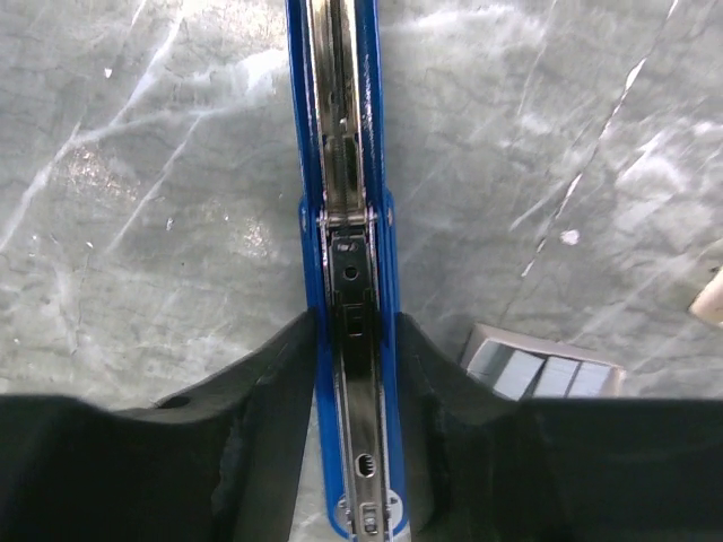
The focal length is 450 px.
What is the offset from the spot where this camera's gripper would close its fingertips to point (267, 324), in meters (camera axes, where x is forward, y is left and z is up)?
(0.018, 0.033, -0.002)

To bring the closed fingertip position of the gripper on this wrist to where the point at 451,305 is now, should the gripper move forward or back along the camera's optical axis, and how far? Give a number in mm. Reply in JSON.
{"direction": "forward", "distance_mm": 18}

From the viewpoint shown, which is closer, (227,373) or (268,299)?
(227,373)

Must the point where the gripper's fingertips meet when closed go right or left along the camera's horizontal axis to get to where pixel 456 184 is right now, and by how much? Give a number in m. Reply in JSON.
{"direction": "right", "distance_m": 0.035}

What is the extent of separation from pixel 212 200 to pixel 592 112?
13.2 centimetres

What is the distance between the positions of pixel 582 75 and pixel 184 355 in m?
0.172

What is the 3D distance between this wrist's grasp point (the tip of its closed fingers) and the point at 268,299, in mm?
36

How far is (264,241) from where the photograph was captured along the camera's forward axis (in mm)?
157

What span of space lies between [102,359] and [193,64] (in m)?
0.113

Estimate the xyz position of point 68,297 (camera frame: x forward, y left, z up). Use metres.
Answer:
(0.160, 0.110, -0.010)

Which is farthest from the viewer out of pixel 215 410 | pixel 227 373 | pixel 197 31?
pixel 197 31

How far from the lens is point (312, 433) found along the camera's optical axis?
183 mm

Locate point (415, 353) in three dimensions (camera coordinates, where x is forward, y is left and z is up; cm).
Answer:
(10.7, -1.1, -2.0)

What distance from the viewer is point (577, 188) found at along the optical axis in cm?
15.6

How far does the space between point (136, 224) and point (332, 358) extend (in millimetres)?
83

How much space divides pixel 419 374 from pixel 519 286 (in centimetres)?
8.7

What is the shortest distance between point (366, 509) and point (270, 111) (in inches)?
5.64

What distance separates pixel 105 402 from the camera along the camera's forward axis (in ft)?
0.572

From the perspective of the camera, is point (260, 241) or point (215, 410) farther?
point (260, 241)

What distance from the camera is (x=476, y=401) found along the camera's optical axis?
78 mm

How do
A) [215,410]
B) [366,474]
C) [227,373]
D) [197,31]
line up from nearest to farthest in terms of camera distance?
[215,410]
[227,373]
[197,31]
[366,474]

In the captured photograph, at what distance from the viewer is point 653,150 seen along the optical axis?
153 millimetres

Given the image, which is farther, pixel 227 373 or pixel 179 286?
pixel 179 286

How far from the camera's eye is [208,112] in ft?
0.470

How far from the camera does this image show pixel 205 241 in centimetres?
15.6

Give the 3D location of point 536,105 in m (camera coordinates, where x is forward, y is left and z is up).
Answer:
(0.147, -0.055, 0.054)

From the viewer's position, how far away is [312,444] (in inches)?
7.28
